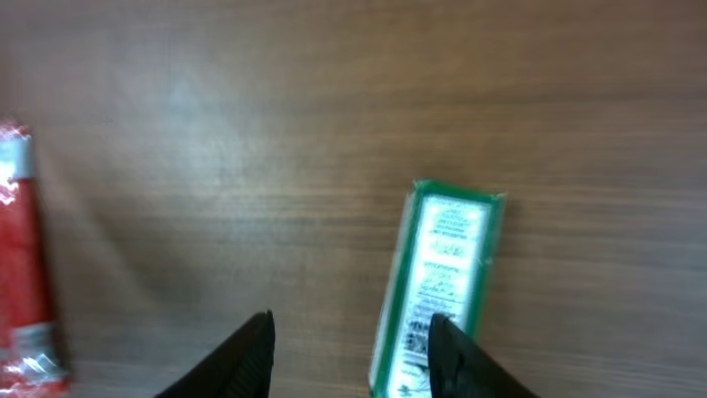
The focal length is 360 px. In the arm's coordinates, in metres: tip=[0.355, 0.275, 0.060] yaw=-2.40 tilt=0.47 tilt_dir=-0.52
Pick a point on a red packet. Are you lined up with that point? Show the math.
Red packet: pixel (35, 374)
Spot straight below the gripper: (375, 275)
Error right in the picture ≈ -0.185 m
Error up in the picture ≈ -0.060 m
Picture right, in the arm's axes = (cos(yaw), sin(yaw)) = (cos(-2.40), sin(-2.40)) = (-0.737, -0.675)
Picture up, in the arm's axes = (-sin(yaw), cos(yaw)) = (0.675, -0.737)
Move = error right × picture right + error up × picture up = -0.185 × (-0.737, -0.675) + (-0.060) × (0.675, -0.737) = (0.096, 0.169) m
Goal = tip + move = (0.355, 0.275) + (0.096, 0.169) = (0.451, 0.444) m
Distance to move = √(0.096² + 0.169²) = 0.194 m
Lined up (within 0.02 m)? 0.194 ≥ 0.02, so no
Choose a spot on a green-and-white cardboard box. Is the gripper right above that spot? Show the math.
Green-and-white cardboard box: pixel (450, 228)
Spot straight below the gripper: (375, 275)
Error right in the picture ≈ 0.031 m
Error up in the picture ≈ 0.025 m
Picture right, in the arm's axes = (cos(yaw), sin(yaw)) = (cos(-2.40), sin(-2.40)) = (-0.737, -0.675)
Picture up, in the arm's axes = (-sin(yaw), cos(yaw)) = (0.675, -0.737)
Move = error right × picture right + error up × picture up = 0.031 × (-0.737, -0.675) + 0.025 × (0.675, -0.737) = (-0.006, -0.039) m
Goal = tip + move = (0.355, 0.275) + (-0.006, -0.039) = (0.349, 0.236) m
Distance to move = √((-0.006)² + (-0.039)²) = 0.039 m
Lined up (within 0.02 m)? 0.039 ≥ 0.02, so no
